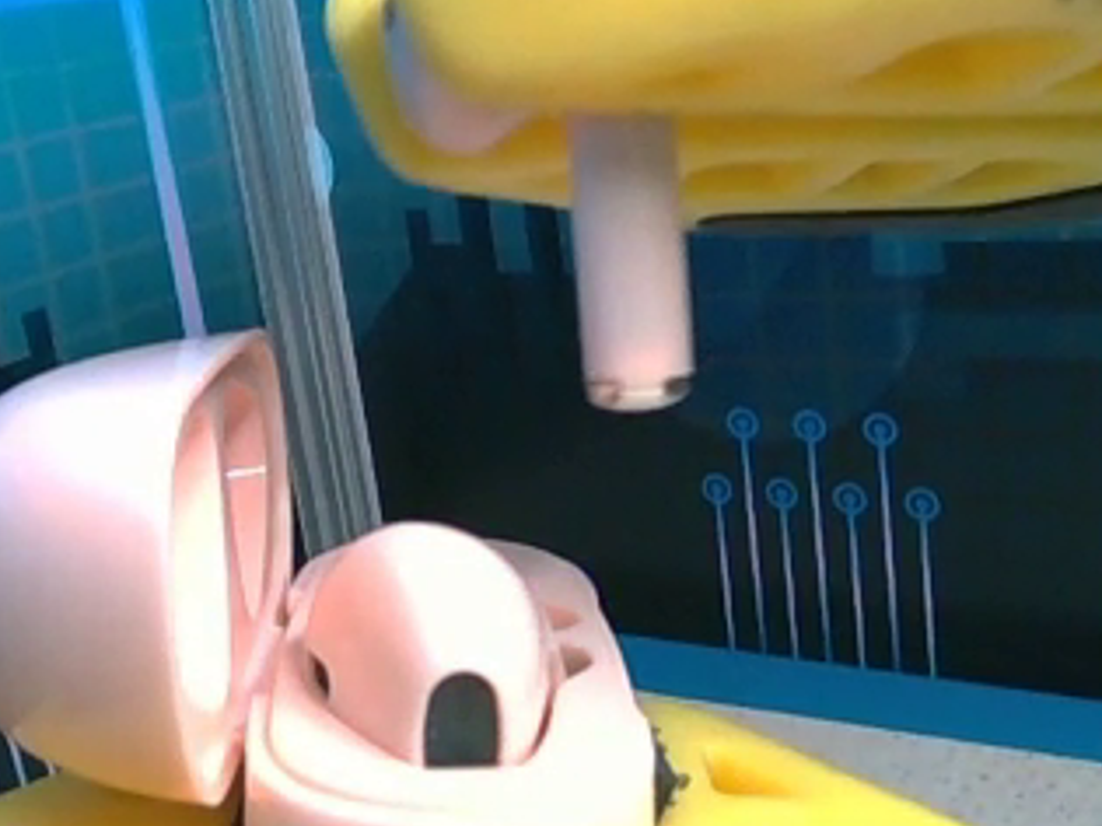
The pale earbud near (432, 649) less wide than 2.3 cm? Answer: yes
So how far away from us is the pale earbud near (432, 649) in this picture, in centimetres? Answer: That's 6.2 cm.
